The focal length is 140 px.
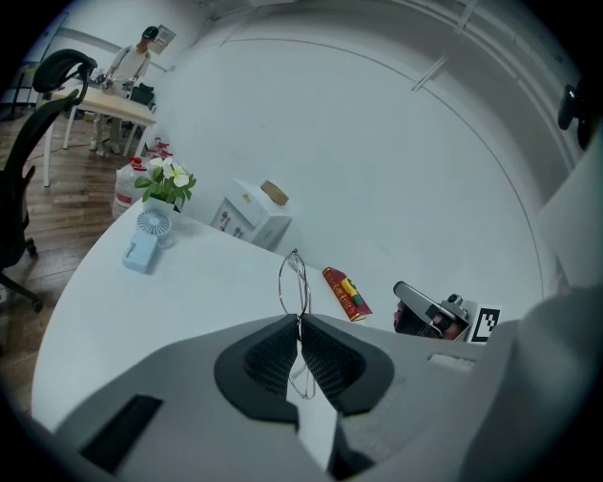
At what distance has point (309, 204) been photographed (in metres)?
0.86

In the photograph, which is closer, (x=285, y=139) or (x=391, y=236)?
(x=391, y=236)

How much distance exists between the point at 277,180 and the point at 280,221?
1.055 feet

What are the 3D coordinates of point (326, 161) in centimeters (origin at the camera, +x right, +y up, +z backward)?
(15.4, 48.3, -80.4)

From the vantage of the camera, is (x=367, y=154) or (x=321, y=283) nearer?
(x=321, y=283)

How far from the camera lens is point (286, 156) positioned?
86.8 cm

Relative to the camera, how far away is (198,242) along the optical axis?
313mm

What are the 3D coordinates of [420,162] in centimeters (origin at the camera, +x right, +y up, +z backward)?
(70.9, 46.8, -65.2)

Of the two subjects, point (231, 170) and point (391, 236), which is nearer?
point (391, 236)

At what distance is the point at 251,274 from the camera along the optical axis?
0.37 metres

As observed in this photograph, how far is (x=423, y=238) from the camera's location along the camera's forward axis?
697 millimetres

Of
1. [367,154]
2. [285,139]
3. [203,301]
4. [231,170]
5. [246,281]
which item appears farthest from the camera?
[231,170]

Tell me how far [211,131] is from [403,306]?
1764mm

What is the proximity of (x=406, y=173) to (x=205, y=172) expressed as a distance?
154.9cm

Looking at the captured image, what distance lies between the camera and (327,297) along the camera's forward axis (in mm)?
570

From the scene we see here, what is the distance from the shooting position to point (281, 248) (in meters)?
0.94

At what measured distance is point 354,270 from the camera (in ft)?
2.71

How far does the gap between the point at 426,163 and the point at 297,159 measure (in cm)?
80.5

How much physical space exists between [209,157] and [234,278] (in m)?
1.31

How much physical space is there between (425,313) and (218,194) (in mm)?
1344

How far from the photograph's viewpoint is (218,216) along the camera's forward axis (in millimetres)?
693

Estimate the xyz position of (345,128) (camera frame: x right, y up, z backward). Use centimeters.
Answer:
(27.9, 70.8, -74.7)

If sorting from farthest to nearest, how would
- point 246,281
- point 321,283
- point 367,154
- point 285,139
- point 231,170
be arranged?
1. point 231,170
2. point 285,139
3. point 367,154
4. point 321,283
5. point 246,281
